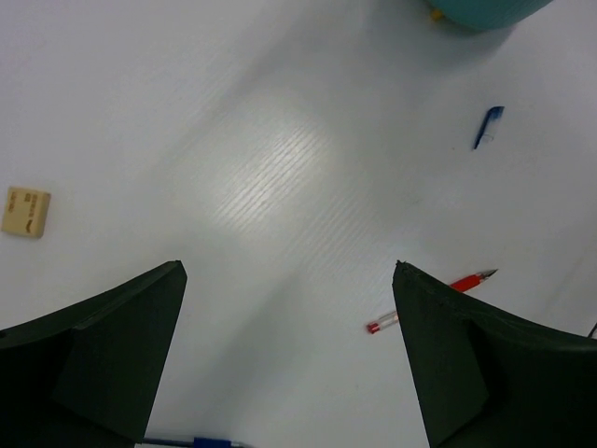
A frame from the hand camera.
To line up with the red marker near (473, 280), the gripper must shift right.
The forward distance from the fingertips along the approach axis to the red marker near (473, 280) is 93 millimeters.
